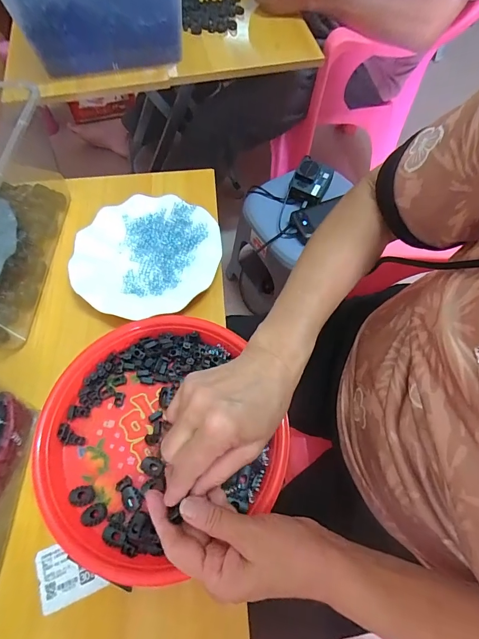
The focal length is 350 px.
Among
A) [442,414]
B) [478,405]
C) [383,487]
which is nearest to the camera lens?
[478,405]

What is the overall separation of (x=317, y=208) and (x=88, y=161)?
973mm

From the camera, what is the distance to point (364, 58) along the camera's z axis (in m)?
0.744

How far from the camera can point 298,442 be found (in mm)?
530

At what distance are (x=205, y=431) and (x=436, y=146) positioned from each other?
27.0 cm

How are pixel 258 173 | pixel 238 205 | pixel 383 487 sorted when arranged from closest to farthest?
1. pixel 383 487
2. pixel 258 173
3. pixel 238 205

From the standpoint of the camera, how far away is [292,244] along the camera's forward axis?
2.385 feet

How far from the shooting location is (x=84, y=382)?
37.7cm

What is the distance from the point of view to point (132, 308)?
421 millimetres

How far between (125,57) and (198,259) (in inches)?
18.44

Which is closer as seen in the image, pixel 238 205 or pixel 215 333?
pixel 215 333

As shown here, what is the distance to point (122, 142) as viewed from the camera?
1.271 m

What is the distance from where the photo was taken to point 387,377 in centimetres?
33.4

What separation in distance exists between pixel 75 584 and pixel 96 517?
54 millimetres

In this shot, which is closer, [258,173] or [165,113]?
[165,113]

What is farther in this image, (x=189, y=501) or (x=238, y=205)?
(x=238, y=205)

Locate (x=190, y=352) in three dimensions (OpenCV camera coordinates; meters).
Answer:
(-0.055, 0.036, 0.390)

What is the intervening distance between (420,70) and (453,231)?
2.752ft

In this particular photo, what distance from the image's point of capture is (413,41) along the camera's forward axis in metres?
0.698

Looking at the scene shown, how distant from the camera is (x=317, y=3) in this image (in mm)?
693

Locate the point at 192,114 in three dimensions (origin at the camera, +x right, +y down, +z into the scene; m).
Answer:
(-0.112, -0.485, 0.828)

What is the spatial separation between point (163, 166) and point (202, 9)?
377mm

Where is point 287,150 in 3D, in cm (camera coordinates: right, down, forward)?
(13.4, -47.4, 98.2)
